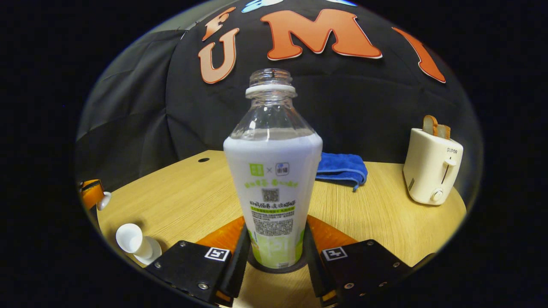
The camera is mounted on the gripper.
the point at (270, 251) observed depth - 95 mm
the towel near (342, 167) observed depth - 291 mm
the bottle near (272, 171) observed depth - 68 mm
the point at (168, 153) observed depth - 652 mm
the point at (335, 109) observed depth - 334 mm
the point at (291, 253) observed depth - 99 mm
